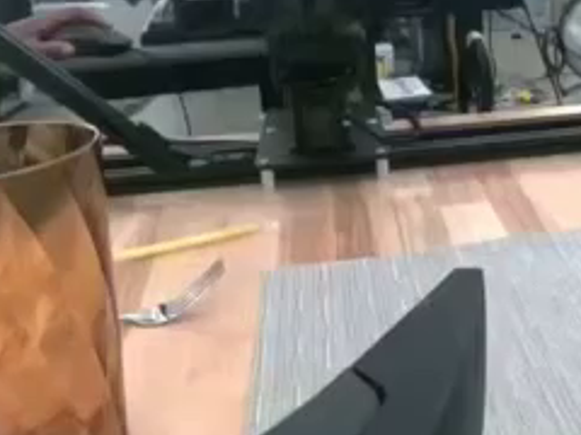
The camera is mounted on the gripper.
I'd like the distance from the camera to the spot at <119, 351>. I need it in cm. around 38.4 cm
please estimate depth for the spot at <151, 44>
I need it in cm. around 101.1 cm
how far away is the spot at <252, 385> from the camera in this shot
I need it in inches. around 16.5 in
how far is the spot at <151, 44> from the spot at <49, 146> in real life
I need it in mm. around 682 mm
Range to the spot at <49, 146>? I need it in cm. around 35.7 cm
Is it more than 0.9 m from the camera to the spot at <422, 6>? no
